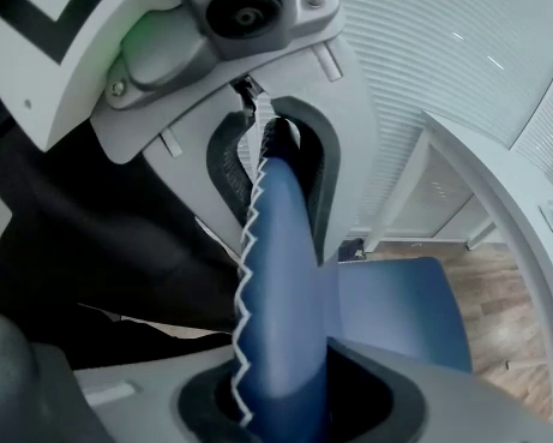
How far back is the spot at pixel (361, 225) relative to the spot at pixel (302, 363), as seen by the camera (inches)? Tell me briefly.
By about 35.4 in.
Given the spot at pixel (289, 114) and the spot at pixel (385, 245), return the one closer to the camera. Answer in a sentence.
The nearer one is the spot at pixel (289, 114).
the spot at pixel (226, 213) vs the spot at pixel (368, 130), which is further away
Answer in a sentence.
The farther one is the spot at pixel (226, 213).
Report the depth value at the spot at pixel (204, 357). Report lengths in inches. Answer in a sentence.
It's about 2.7 in away.
I need the actual distance from the spot at pixel (289, 114) to the spot at pixel (302, 363), not the on-screen one. Report lengths in inches. Tell me briefly.
approx 3.8 in
What is the direct line distance between the spot at pixel (204, 357) and the spot at pixel (361, 225) (inches)? Answer in a sentence.
My estimate is 40.3 in.
Give an estimate of the distance between the spot at pixel (368, 130) and the spot at pixel (385, 245). Report lengths in inches. Tell me briefly.
Best guess: 46.6 in.
